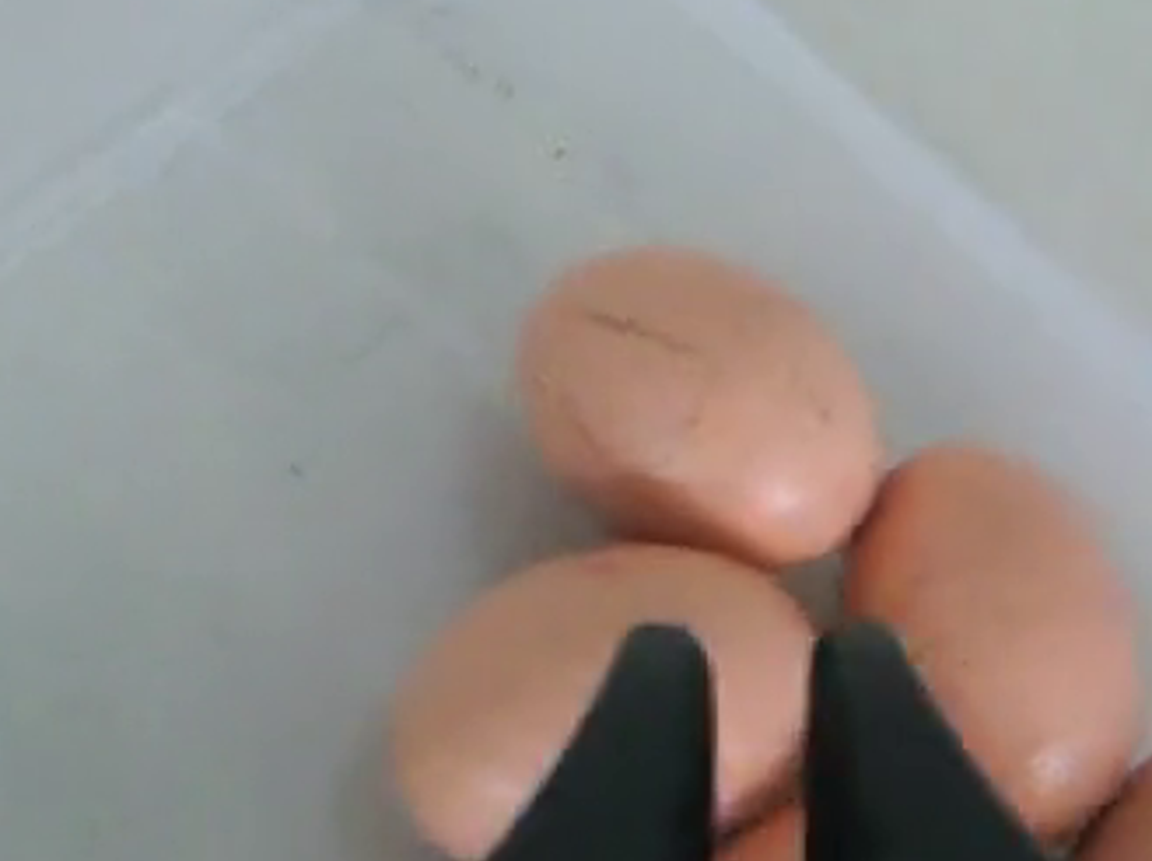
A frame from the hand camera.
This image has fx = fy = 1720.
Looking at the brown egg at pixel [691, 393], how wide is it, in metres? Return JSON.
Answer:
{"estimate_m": 0.054}
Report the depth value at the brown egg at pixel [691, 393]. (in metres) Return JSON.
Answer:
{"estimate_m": 0.245}
